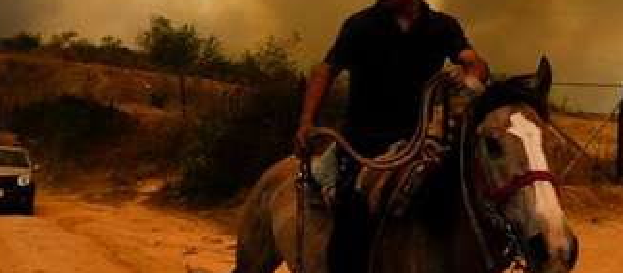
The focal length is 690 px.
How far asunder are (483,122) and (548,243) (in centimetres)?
65

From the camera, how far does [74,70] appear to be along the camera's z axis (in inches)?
1993

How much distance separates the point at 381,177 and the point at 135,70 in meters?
52.3

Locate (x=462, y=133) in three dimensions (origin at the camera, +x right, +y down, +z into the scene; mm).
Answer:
(669, -12, 2980)

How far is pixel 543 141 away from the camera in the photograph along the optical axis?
267 centimetres

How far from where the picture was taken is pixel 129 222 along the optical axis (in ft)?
54.8

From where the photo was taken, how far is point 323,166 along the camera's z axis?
147 inches

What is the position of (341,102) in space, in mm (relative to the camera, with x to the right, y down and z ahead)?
(971, -993, 20896)

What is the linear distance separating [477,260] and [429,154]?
522mm

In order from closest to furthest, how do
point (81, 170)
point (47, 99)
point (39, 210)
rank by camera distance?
point (39, 210) < point (81, 170) < point (47, 99)

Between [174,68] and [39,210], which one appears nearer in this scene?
[39,210]

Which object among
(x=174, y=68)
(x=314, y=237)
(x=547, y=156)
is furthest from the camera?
(x=174, y=68)

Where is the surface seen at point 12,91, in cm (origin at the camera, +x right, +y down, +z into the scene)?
(-1962, -290, 4886)

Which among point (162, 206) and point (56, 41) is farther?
point (56, 41)

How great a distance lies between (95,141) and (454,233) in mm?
30977

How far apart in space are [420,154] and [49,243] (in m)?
10.4

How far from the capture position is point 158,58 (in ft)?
198

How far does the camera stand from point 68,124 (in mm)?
33188

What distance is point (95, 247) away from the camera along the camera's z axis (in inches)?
473

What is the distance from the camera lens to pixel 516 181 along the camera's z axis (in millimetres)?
2573

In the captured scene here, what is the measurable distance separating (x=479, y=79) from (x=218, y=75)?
172 feet

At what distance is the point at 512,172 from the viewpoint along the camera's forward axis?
8.62ft

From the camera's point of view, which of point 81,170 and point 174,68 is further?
point 174,68
